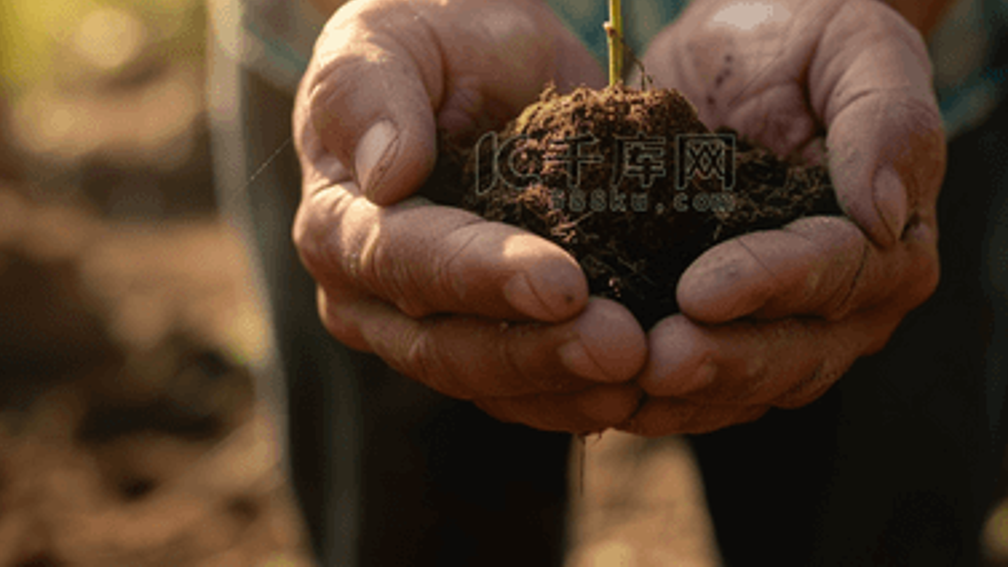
| the clump of soil maximum length (cm) | 11.3 |
| the clump of soil depth (cm) | 30.6 |
